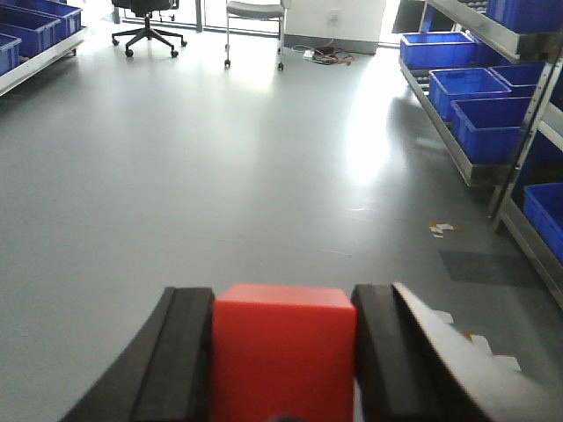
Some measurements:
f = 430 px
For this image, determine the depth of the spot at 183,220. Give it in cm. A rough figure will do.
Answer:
176 centimeters
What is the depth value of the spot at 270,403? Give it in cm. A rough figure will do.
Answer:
10 centimeters
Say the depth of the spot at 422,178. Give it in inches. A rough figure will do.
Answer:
87 inches
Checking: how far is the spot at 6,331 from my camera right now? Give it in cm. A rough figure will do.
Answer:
125 centimeters
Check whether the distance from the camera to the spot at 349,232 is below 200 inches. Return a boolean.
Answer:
true
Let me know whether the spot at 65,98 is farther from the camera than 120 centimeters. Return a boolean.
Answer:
true
